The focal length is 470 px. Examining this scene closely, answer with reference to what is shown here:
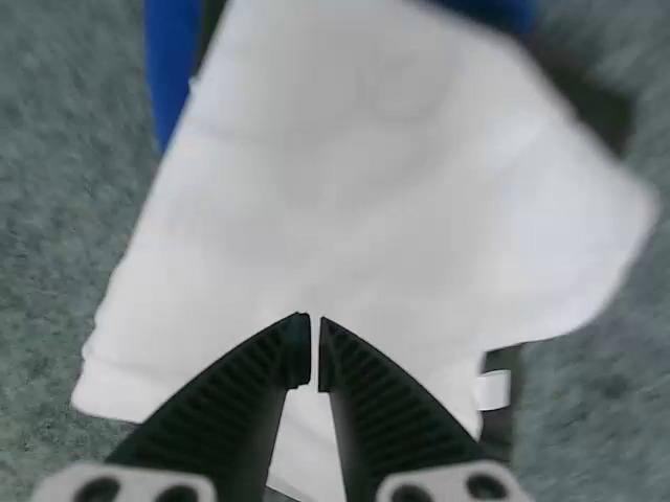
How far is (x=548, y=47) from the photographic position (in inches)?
7.47

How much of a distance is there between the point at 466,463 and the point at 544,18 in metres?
0.176

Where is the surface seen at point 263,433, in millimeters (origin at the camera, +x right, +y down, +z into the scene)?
(-16, 36, 94)

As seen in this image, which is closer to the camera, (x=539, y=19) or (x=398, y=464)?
(x=398, y=464)

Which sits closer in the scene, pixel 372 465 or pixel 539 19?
pixel 372 465

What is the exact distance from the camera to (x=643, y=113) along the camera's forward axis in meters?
0.195

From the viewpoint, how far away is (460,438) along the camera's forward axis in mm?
87

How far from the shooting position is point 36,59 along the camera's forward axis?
0.190m

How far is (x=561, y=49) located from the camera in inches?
7.51

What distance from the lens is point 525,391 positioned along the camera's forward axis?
224mm

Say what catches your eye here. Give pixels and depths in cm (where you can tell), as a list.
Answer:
- blue shirt (173, 63): 17.4 cm
- white shirt (399, 188)
- dark garment (602, 100)

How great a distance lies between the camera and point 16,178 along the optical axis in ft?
0.663

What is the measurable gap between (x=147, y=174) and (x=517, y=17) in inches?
6.41

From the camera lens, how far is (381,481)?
78 mm

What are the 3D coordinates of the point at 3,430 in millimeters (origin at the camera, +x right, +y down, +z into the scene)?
(-166, 87, 228)

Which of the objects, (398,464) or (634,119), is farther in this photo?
(634,119)

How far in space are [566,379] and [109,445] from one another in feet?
0.728
